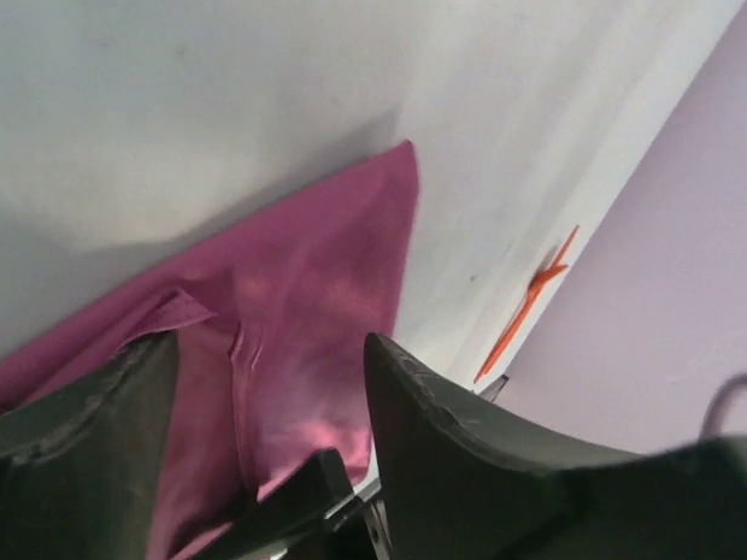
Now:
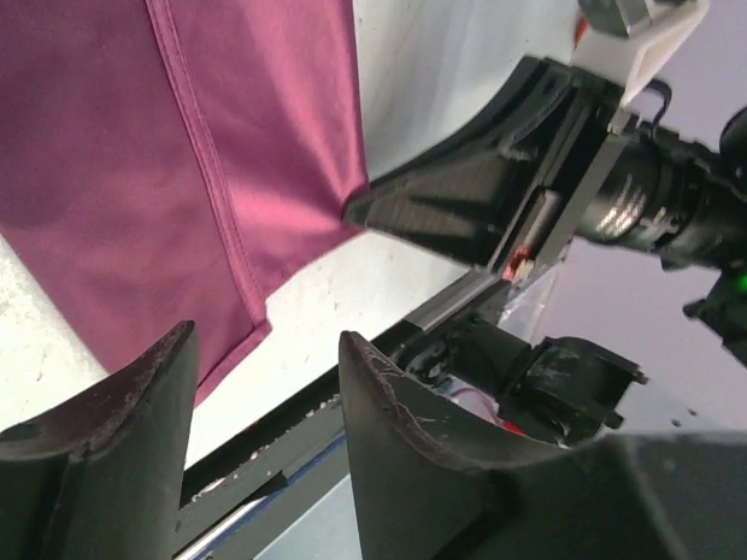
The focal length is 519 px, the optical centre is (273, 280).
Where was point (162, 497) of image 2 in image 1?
on the gripper
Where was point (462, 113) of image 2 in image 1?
[435, 362]
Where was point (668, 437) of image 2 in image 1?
on the gripper
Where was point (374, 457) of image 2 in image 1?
on the gripper
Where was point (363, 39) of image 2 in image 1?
hidden
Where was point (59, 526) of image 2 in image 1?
on the gripper
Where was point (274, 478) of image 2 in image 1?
out of view
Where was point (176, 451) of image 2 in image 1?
on the gripper
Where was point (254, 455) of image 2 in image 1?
out of view
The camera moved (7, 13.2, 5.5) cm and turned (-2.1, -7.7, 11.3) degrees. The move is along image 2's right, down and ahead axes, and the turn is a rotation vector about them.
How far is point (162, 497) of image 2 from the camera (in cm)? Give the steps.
Same point in image 1: it moves with the camera, so can't triangulate
Depth ≈ 9.9 cm
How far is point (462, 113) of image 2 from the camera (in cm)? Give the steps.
Same point in image 1: (435, 362)
Lens distortion: small
Without the rotation = (435, 362) rotated by (2.1, 7.7, -11.3) degrees = (526, 305)
Parallax in y = 305 - 113 = 192 px
Pixels from centre = 305 - 280 = 25 px
Depth = (focal length × move down - pixels from centre × move ahead) / parallax = (519 × 13.2 - 25 × 5.5) / 192 = (6850.8 - 137.5) / 192 = 6713.3 / 192 = 35.0 cm
